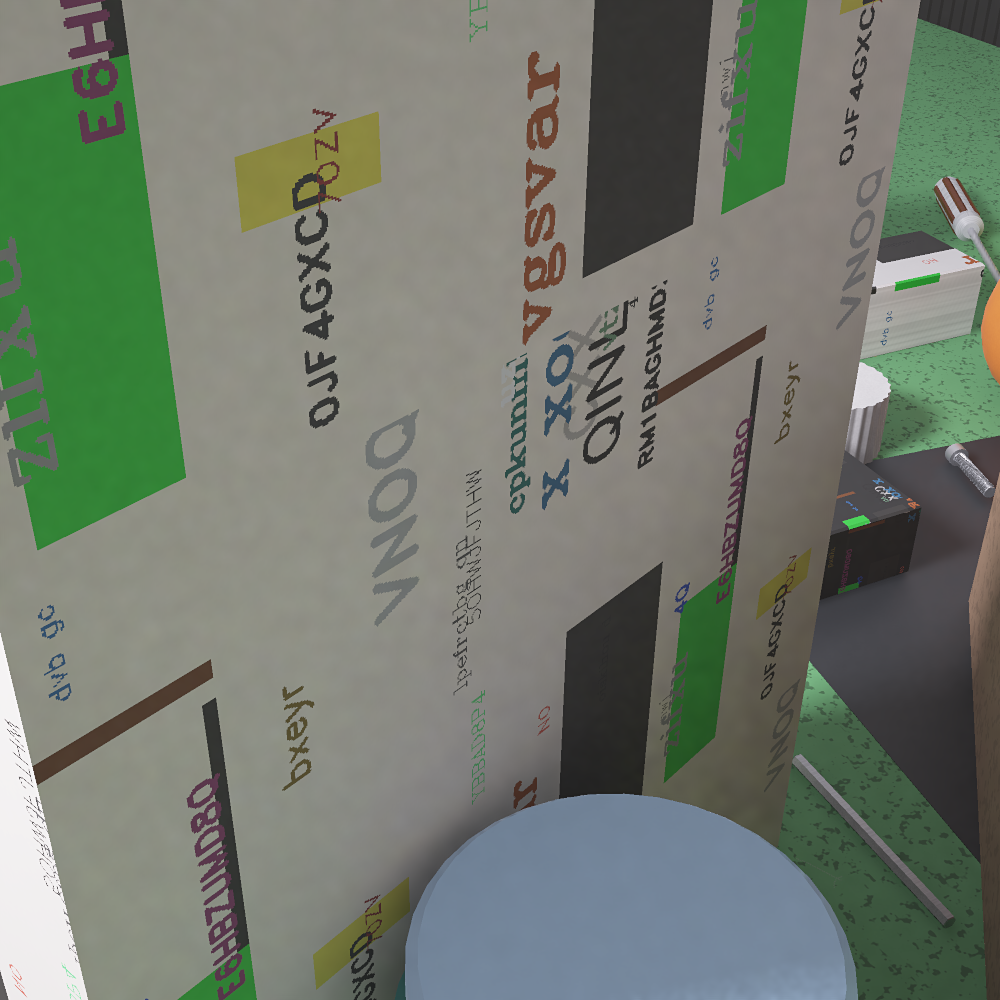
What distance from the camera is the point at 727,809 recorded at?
0.338m

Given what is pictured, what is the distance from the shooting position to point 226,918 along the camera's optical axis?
20.0cm

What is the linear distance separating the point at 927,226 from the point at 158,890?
26.04 inches

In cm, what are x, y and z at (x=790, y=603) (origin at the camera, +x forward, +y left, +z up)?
(31.9, -6.7, -2.4)

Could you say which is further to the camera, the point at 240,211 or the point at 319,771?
the point at 319,771

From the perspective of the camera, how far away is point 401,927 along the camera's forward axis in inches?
9.40

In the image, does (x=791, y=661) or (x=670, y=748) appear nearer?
(x=670, y=748)

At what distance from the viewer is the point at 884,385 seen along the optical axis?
21.38 inches

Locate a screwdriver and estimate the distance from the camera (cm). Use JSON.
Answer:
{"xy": [963, 217], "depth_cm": 72.7}

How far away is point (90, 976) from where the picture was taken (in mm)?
182

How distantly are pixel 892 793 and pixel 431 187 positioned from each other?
281 millimetres

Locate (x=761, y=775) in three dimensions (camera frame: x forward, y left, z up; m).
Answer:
(0.347, -0.065, -0.069)

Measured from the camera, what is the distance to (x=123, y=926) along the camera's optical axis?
183 mm

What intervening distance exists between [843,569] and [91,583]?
35.1 centimetres

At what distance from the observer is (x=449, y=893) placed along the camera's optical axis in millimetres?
224

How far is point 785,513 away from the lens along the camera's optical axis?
298mm

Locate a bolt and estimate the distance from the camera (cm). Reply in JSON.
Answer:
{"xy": [969, 469], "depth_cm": 53.3}

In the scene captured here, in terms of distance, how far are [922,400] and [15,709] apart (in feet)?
1.631

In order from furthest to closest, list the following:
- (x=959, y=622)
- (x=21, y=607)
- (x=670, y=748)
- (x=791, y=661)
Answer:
(x=959, y=622)
(x=791, y=661)
(x=670, y=748)
(x=21, y=607)
